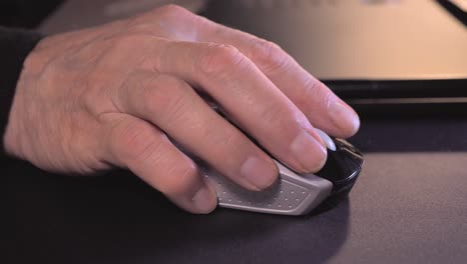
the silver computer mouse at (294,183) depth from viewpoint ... 35.9 cm
